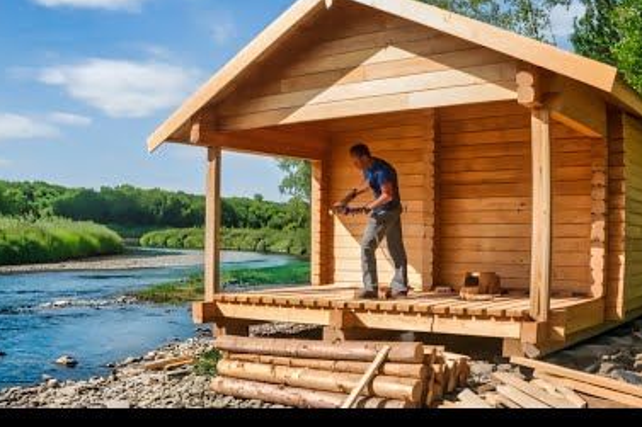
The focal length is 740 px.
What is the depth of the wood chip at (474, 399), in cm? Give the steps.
Endpoints: (463, 389), (490, 408)
True span ≈ 27.6 cm
Span in pixels = √((490 - 463)² + (408 - 389)²) = 33 px
Distance from the camera = focal length × true span / span in pixels = 740 × 27.6 / 33 = 618.9 cm
